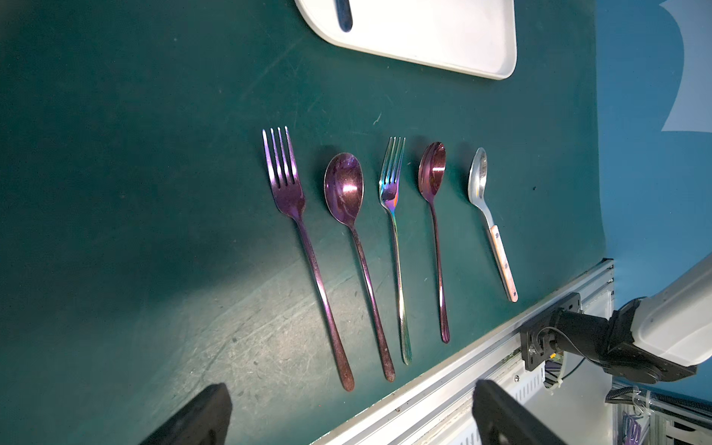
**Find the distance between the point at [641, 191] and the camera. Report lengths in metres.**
Looks like 0.495 metres.

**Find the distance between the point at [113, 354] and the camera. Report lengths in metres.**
Looks like 0.144 metres.

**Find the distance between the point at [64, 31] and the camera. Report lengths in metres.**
Looks like 0.136 metres.

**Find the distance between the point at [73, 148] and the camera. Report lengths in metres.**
Looks like 0.137 metres.

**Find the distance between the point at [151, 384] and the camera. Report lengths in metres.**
Looks like 0.153 metres.

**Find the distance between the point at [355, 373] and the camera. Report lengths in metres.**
Looks like 0.232 metres.

